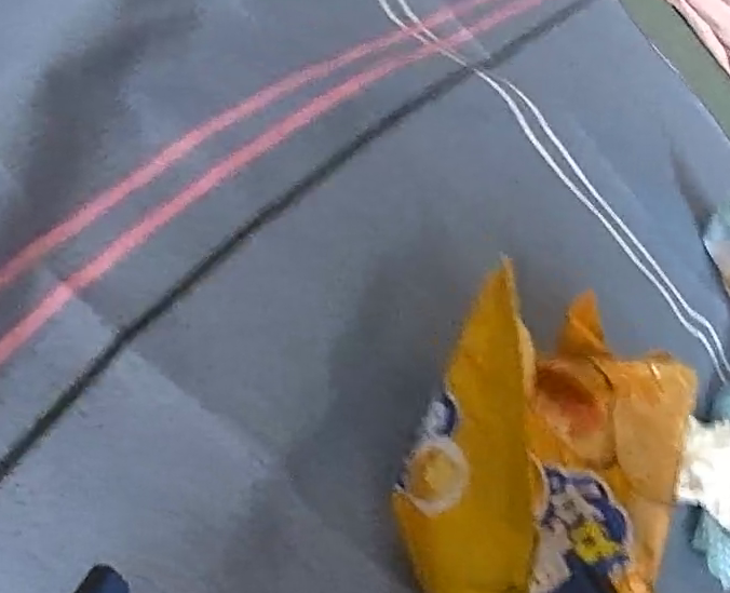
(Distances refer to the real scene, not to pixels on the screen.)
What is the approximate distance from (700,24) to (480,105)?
529 mm

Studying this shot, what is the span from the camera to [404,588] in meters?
0.170

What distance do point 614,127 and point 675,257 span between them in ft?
0.294

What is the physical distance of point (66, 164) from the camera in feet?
0.581

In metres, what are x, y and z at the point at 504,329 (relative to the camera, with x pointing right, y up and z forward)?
(0.033, -0.008, 0.156)

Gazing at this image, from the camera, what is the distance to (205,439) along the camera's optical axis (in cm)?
16.3

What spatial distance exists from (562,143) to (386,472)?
0.217 meters

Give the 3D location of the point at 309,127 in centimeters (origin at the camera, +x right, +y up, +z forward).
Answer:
(-2.0, 6.2, 23.6)

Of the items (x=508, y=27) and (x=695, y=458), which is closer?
(x=695, y=458)

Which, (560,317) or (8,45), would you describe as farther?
(560,317)

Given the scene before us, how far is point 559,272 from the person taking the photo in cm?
27.5

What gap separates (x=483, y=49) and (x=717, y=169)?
245 millimetres

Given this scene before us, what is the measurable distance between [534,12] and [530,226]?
20.4 cm

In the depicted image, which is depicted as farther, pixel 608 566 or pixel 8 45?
pixel 8 45

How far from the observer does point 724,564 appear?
22.5cm

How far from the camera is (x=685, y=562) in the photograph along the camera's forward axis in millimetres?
240

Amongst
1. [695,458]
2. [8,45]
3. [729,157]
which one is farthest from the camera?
[729,157]

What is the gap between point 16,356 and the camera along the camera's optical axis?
0.147 meters

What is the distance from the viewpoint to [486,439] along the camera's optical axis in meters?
0.151

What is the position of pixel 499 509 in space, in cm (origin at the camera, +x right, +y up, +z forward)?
(3.1, -4.7, 14.2)

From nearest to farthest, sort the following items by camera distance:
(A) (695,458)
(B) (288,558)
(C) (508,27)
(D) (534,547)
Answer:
(D) (534,547)
(B) (288,558)
(A) (695,458)
(C) (508,27)

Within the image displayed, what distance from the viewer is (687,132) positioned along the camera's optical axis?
0.456 metres
